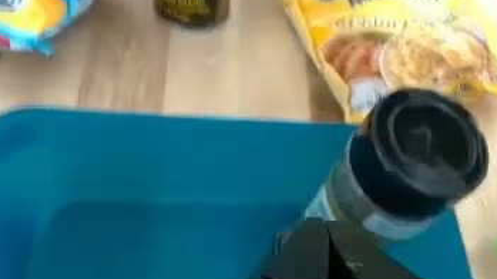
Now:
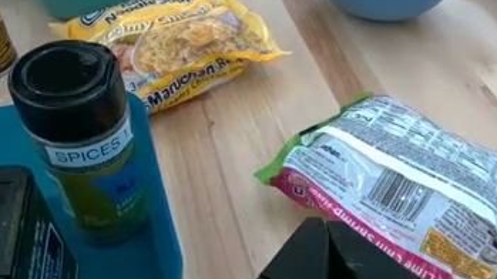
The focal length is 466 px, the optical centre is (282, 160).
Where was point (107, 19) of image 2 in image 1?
[350, 0]
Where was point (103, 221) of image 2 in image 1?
hidden
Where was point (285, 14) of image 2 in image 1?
out of view
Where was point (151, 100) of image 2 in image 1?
hidden
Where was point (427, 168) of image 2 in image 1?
out of view
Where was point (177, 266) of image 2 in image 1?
out of view
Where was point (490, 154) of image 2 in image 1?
out of view
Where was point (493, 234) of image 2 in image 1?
out of view
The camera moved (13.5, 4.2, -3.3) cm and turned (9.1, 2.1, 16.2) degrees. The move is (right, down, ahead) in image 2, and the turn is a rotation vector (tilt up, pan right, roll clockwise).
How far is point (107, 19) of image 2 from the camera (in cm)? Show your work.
Match in image 1: (350, 0)
Lens distortion: small
With the camera's turn undone = (350, 0) rotated by (-9.1, -2.1, -16.2) degrees = (295, 69)
Shift in x = 295 - 107 = 188 px
Pixels from centre = 295 - 282 = 13 px
Depth = (focal length * move right - pixels from centre * move ahead) / shift = (466 * 13.5 - 13 * (-3.3)) / 188 = (6291 - (-42.9)) / 188 = 6333.9 / 188 = 33.7 cm
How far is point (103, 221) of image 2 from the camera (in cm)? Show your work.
Match in image 1: hidden, so can't triangulate
Estimated depth: about 24.0 cm
